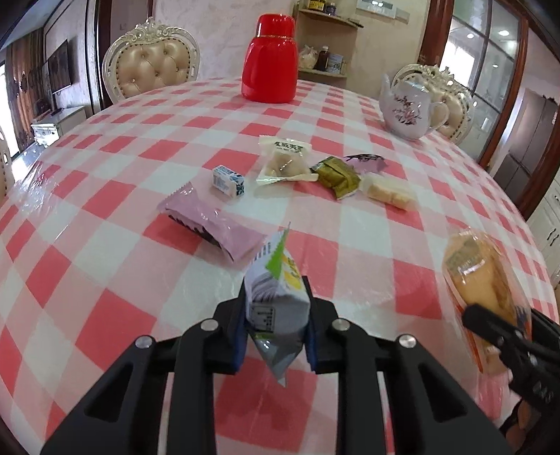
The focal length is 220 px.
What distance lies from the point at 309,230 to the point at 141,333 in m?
0.16

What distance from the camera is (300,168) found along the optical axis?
237 millimetres

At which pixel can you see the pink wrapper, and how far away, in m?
(213, 223), 0.159 m

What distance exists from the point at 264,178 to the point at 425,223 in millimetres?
203

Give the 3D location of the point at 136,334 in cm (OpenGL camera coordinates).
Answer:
(-9.6, -7.1, -11.2)

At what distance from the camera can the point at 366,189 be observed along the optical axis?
9.81 inches

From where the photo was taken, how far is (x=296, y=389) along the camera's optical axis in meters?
0.11

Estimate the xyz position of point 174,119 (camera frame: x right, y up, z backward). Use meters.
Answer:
(-0.203, 0.211, -0.356)

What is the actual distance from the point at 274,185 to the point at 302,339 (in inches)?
7.11

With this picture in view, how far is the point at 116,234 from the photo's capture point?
0.16m

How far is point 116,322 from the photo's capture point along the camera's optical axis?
0.11 metres

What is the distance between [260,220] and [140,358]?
0.16 m

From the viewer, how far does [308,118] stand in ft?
1.37

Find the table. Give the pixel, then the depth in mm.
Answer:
(98, 244), 152 mm

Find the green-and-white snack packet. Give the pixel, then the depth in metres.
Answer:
(278,298), 0.077 metres

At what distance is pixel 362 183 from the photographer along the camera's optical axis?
252 millimetres

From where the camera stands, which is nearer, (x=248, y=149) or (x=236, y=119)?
(x=248, y=149)

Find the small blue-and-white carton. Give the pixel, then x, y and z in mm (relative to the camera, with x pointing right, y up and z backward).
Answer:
(228,181), at (-49, 44, -203)

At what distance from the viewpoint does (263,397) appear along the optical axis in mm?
102

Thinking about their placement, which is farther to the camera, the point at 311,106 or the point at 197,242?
the point at 311,106

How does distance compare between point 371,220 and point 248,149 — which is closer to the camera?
point 371,220
